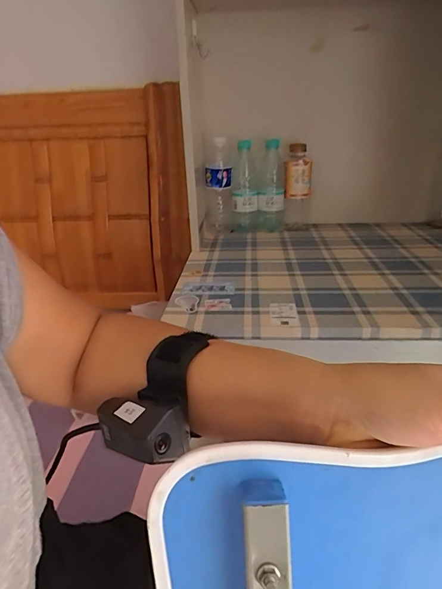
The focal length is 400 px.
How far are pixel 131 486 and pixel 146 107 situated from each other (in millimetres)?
791

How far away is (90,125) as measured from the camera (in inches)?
38.38

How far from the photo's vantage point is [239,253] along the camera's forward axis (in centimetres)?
87.0

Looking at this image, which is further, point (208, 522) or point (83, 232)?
point (83, 232)

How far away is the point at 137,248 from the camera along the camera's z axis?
3.358 feet

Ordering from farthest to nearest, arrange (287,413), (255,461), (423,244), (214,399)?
(423,244), (214,399), (287,413), (255,461)

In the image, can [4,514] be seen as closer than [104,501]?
Yes

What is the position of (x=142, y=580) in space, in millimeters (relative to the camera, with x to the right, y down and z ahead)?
(-75, 275, 383)

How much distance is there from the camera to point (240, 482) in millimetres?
196

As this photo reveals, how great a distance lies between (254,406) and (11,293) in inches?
6.58

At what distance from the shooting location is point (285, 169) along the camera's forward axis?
0.954 metres

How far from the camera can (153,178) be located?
0.974 metres

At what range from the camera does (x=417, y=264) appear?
0.750 meters

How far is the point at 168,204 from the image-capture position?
0.977 m

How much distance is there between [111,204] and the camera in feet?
3.312

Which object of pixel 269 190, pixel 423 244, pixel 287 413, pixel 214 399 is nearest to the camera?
pixel 287 413

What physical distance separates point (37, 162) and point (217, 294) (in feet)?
2.154

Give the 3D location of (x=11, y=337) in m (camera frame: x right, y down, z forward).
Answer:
(-0.135, 0.027, 0.257)

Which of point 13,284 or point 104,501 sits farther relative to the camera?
point 104,501

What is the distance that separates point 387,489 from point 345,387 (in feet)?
0.171

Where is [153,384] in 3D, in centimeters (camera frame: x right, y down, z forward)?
(-4.6, 6.2, 27.5)

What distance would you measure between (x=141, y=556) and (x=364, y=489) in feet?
1.028

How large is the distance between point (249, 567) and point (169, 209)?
0.873m
